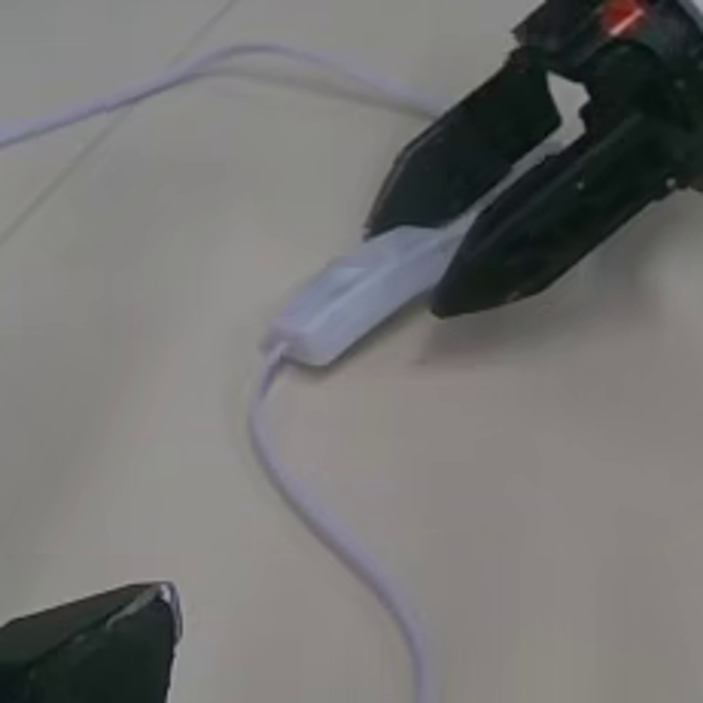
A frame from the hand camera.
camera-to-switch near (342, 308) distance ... 338 mm
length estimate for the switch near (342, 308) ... 75 mm
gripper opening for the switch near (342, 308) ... 22 mm
